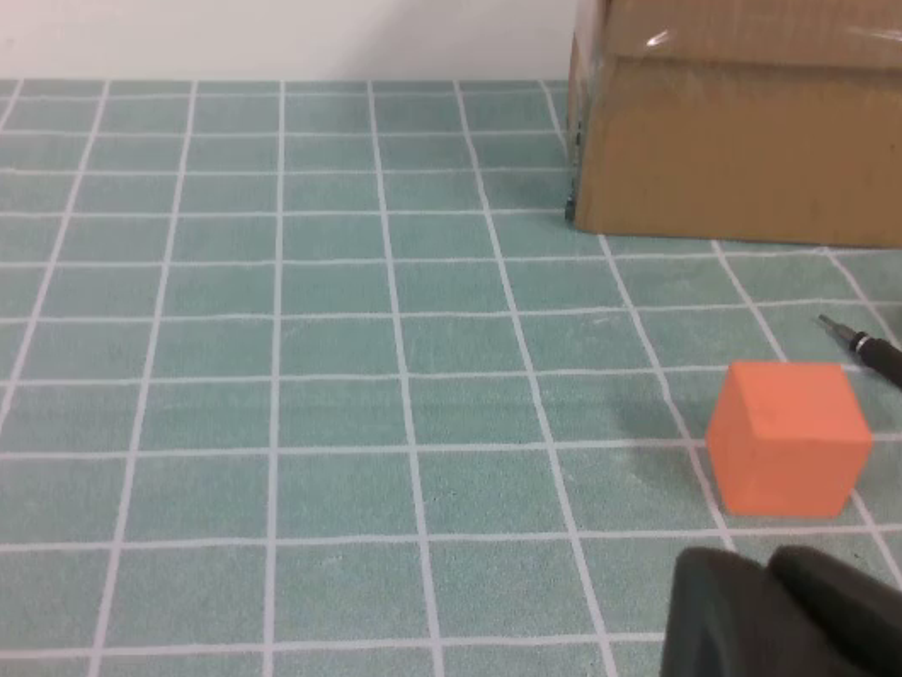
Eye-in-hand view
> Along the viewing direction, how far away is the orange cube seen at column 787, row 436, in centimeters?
31.8 centimeters
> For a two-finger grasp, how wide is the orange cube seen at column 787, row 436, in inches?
2.2 inches
